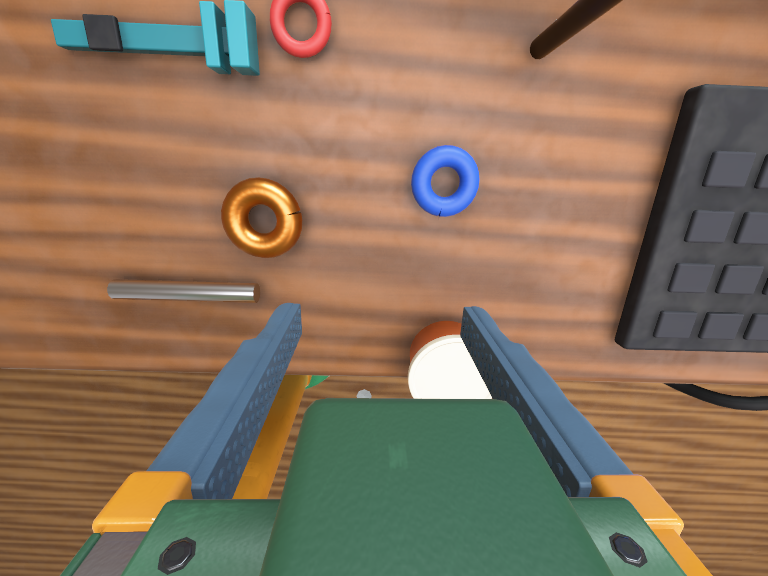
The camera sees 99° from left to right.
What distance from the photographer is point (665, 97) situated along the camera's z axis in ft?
1.16

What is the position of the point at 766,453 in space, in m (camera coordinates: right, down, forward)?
(1.713, 0.741, 1.479)

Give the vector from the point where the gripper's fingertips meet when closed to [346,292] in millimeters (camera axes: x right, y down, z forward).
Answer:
(-47, -11, 250)

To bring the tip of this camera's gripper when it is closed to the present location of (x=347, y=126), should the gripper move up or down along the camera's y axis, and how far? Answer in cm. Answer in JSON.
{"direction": "up", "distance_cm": 19.1}

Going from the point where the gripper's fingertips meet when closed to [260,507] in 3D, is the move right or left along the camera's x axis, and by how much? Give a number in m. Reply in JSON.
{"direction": "left", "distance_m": 0.020}

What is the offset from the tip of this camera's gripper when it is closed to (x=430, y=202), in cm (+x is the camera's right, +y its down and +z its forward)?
(5.2, -11.0, 19.5)

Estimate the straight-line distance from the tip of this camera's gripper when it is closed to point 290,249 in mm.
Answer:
265

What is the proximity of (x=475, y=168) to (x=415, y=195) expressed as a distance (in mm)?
69

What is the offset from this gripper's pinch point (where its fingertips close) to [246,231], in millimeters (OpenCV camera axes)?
(-152, -79, 200)

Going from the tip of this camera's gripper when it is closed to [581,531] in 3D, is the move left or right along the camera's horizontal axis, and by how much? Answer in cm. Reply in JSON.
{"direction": "right", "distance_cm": 2.0}

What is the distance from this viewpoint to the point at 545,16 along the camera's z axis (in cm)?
32.8

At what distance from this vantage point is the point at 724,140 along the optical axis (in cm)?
34.4

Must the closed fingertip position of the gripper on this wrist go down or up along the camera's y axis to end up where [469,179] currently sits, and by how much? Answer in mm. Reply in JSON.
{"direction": "up", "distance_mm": 133}

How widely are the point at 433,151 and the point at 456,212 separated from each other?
0.07 meters

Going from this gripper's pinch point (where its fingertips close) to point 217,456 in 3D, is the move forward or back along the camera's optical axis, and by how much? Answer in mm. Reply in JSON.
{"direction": "back", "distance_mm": 91}

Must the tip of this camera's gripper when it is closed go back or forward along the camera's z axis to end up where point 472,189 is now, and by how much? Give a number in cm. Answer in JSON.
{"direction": "forward", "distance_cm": 19.1}

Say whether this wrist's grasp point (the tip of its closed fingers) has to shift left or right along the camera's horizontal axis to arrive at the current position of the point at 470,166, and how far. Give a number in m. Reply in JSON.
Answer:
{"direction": "right", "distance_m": 0.093}

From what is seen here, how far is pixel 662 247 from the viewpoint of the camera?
0.38 meters

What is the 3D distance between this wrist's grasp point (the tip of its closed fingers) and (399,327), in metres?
0.27

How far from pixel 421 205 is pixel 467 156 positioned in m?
0.07
